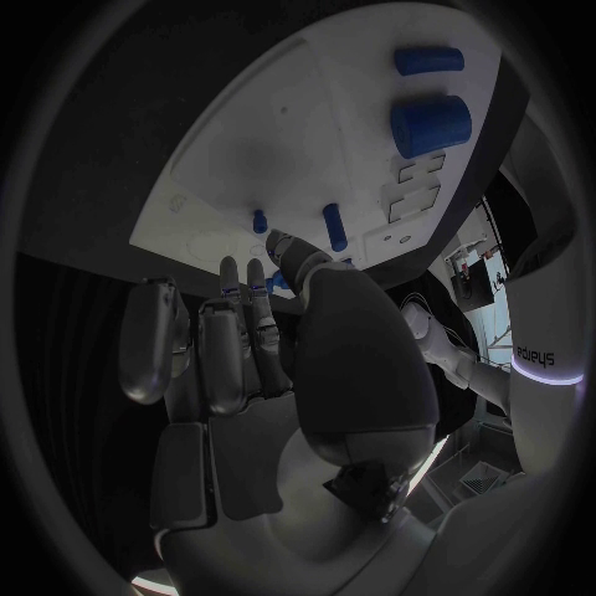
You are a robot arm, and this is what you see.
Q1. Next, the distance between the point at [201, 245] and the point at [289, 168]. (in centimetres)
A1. 13.3cm

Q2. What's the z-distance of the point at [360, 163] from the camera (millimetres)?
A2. 128mm

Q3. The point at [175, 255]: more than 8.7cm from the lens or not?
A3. yes

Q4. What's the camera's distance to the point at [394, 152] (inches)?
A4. 4.6in

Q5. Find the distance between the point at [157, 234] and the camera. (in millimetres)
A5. 140mm

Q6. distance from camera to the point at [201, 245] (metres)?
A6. 0.183m

